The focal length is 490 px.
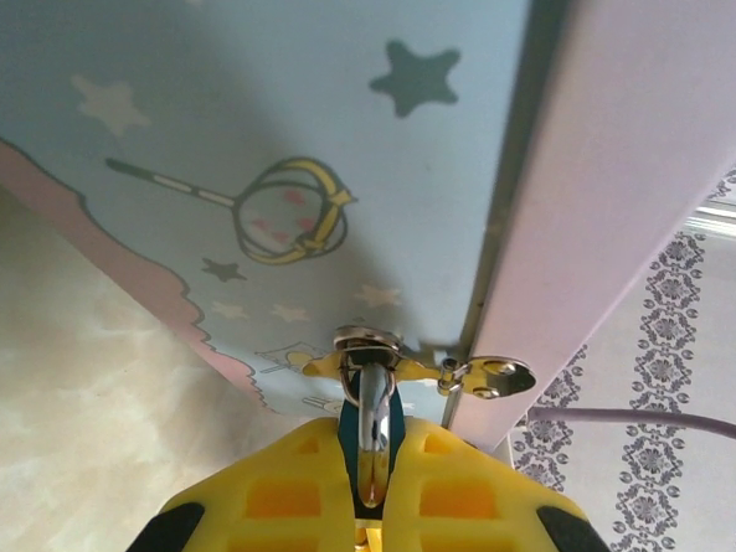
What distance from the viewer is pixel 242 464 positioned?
0.248ft

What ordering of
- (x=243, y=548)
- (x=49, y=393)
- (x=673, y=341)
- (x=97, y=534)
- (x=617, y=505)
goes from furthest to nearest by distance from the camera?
(x=673, y=341)
(x=617, y=505)
(x=97, y=534)
(x=49, y=393)
(x=243, y=548)

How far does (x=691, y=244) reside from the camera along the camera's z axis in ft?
2.324

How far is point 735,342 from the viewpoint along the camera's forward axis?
25.84 inches

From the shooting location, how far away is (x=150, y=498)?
0.142 meters

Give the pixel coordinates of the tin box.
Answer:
[225, 84]

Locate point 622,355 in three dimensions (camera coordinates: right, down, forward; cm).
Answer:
(35.1, 11.0, 67.2)

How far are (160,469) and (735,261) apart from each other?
31.77 inches

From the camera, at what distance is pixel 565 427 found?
25.62 inches

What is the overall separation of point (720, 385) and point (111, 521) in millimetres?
746

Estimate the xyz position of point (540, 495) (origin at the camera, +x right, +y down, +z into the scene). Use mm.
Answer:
(24, 30, 67)

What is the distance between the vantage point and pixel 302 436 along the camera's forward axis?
0.086 meters

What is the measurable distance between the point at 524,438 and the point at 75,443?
63.6 centimetres

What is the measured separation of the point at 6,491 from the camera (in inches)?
3.66

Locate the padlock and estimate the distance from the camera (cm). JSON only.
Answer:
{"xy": [371, 422], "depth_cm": 7.3}

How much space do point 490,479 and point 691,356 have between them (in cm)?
72.8

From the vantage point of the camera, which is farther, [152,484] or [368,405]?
[152,484]

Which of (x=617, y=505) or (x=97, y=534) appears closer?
(x=97, y=534)

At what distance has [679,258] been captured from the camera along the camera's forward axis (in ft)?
2.313
